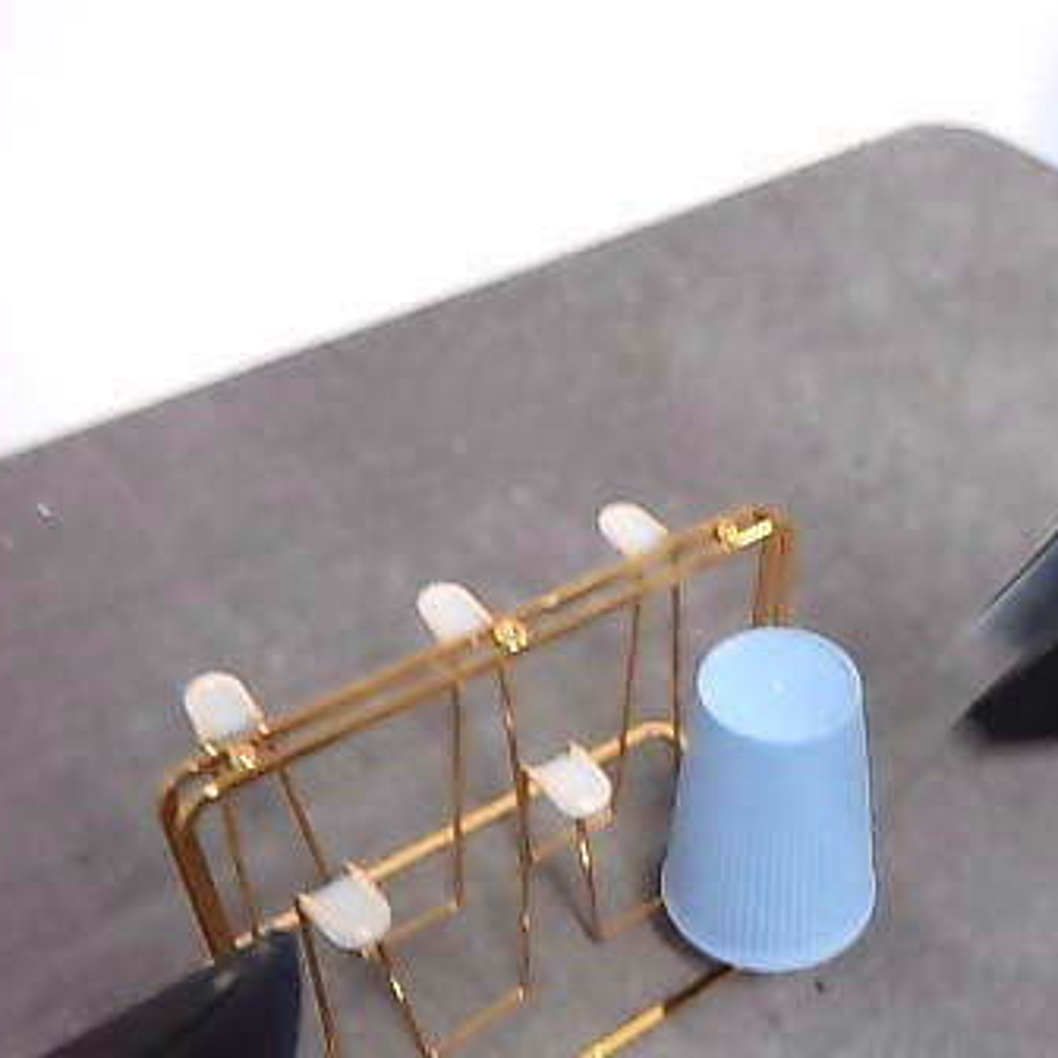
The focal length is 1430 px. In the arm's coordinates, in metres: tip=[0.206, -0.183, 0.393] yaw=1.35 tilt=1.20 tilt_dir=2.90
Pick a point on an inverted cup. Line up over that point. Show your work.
Inverted cup: at (773, 810)
Going straight down, the gripper lands: below the image
Error right in the image ≈ 0.021 m
Error up in the image ≈ 0.256 m
Image right, in the arm's axes = (cos(yaw), sin(yaw)) = (cos(1.35), sin(1.35)) = (0.219, 0.976)
Image up, in the arm's axes = (-sin(yaw), cos(yaw)) = (-0.976, 0.219)
Move = error right × image right + error up × image up = 0.021 × (0.219, 0.976) + 0.256 × (-0.976, 0.219) = (-0.245, 0.077) m
Goal = tip + move = (0.206, -0.183) + (-0.245, 0.077) = (-0.039, -0.106) m
Length of the move = √((-0.245)² + 0.077²) = 0.257 m
Lined up before the move (within 0.02 m)? 0.257 ≥ 0.02, so no
